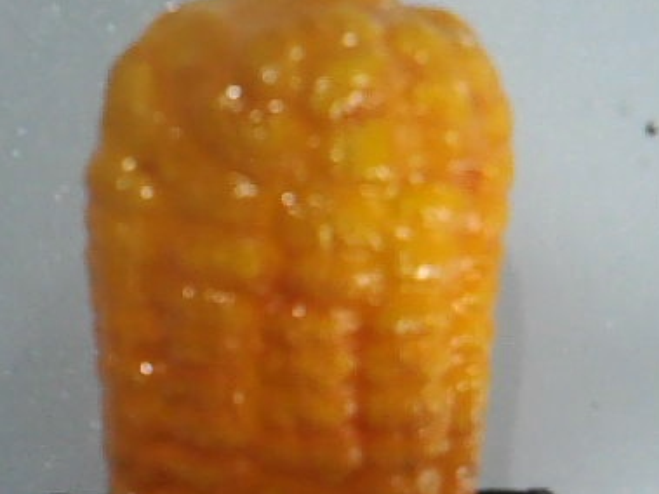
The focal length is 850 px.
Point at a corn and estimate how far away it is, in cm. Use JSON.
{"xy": [301, 166], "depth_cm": 7.4}
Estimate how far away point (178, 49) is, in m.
0.08
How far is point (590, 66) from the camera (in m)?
0.12
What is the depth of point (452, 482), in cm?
8.5
